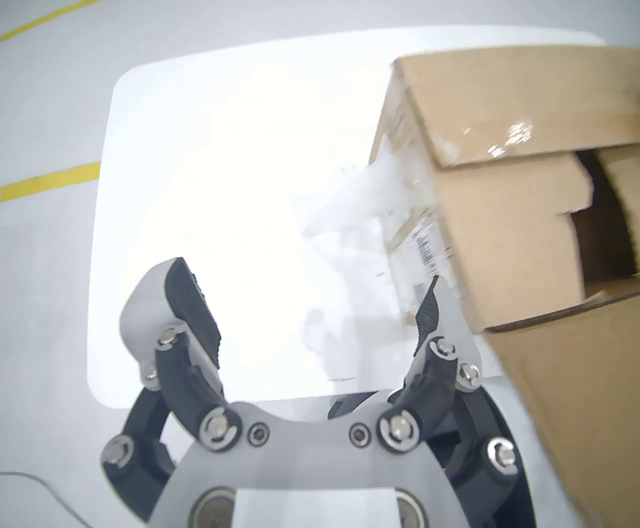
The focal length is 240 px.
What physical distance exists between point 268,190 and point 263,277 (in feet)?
0.431

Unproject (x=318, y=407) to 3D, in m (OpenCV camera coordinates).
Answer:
(0.010, 0.185, 0.308)

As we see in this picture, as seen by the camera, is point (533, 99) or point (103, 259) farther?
point (103, 259)

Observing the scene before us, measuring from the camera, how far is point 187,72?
40.7 centimetres

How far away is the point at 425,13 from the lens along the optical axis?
1.354 ft

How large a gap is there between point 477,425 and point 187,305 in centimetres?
11.0

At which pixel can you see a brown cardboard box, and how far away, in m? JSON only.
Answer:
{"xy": [504, 234], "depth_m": 0.160}

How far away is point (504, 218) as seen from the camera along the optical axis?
0.533ft

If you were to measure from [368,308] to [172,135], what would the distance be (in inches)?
16.42

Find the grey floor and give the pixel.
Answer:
(45, 99)

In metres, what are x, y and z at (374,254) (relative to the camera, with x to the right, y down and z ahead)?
(0.089, -0.017, 0.333)

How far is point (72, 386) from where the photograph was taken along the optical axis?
35.5cm

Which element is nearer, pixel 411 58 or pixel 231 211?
pixel 411 58

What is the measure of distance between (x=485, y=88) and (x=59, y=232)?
2.120ft

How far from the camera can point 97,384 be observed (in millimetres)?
318

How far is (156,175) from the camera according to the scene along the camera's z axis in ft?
1.219

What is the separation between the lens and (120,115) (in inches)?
15.70

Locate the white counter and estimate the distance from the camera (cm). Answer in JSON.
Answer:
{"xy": [224, 175], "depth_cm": 36.6}

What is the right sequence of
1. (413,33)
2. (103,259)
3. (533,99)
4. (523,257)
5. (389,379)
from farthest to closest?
(413,33) > (103,259) > (389,379) > (533,99) > (523,257)

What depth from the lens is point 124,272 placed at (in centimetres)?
34.5
